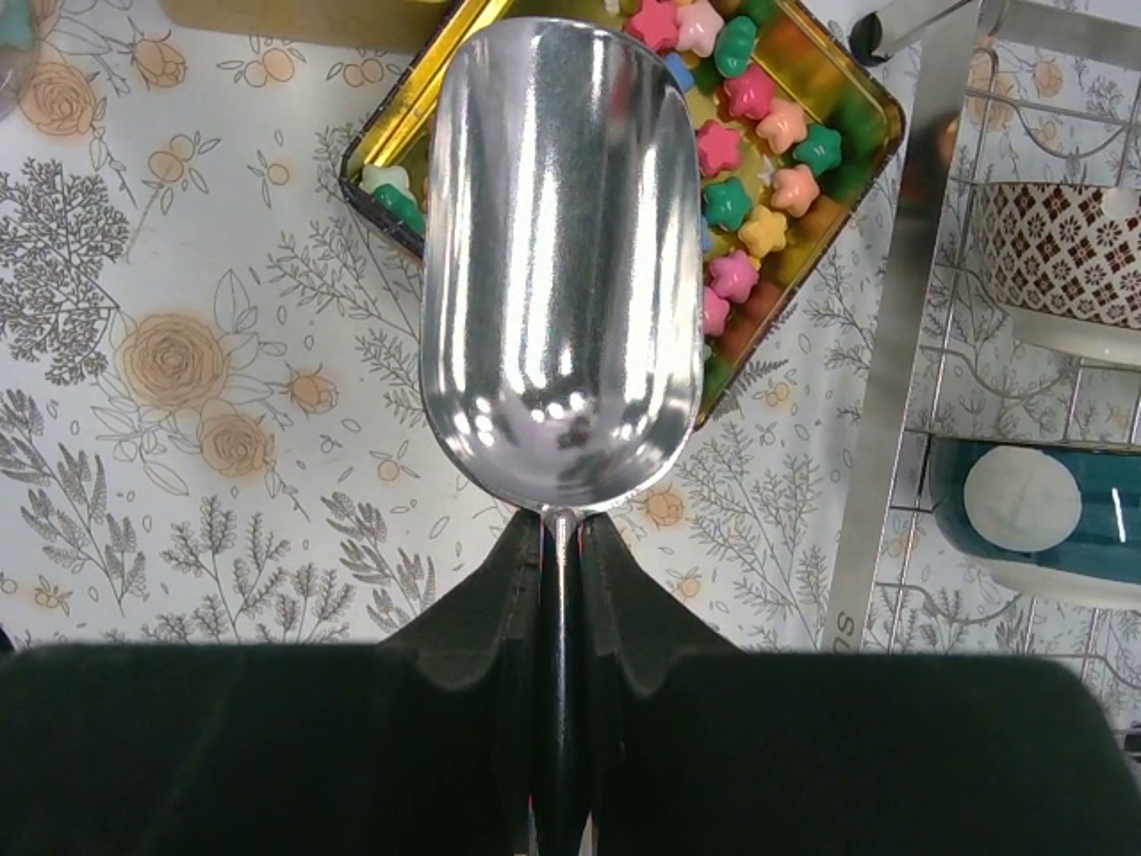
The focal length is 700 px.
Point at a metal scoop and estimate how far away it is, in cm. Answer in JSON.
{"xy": [560, 321], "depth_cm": 13.1}
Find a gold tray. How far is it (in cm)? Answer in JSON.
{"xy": [803, 57], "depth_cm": 29.2}
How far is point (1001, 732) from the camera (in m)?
0.03
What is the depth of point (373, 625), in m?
0.32
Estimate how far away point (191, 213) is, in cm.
28.1
